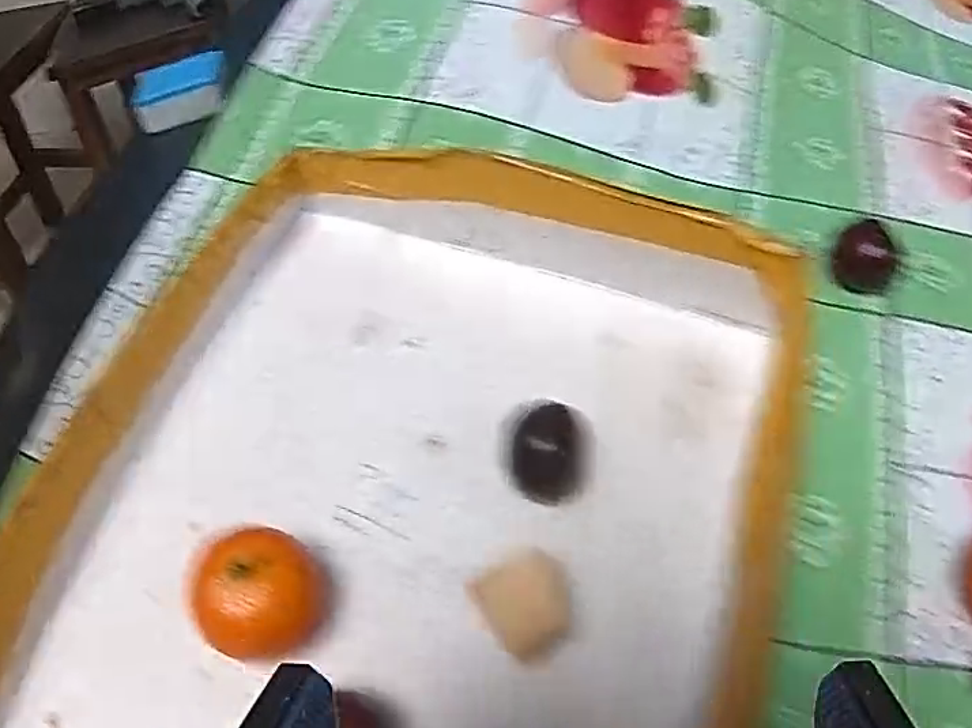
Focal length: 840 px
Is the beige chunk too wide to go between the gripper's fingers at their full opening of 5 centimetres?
No
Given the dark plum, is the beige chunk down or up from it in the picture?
down
